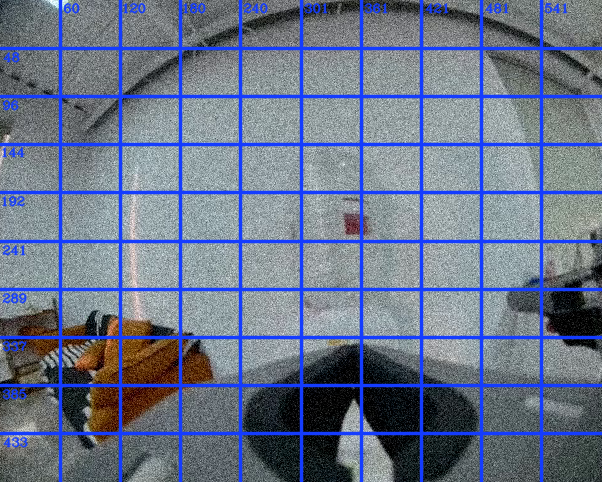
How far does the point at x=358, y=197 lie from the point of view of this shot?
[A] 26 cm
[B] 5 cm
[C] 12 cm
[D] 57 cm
D
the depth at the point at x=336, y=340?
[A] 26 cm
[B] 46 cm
B
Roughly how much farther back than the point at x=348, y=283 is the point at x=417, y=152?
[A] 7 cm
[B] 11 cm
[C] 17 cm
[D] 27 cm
C
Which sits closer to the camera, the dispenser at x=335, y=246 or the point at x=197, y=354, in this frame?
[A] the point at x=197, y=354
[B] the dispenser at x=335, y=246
B
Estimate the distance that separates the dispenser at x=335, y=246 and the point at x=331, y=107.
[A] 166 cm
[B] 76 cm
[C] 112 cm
B
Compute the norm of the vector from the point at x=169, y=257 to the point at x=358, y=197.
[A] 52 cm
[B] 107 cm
B
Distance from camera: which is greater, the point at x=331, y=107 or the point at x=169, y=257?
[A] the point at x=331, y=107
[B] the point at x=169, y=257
B
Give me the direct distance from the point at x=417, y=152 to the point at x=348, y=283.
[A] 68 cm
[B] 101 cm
A
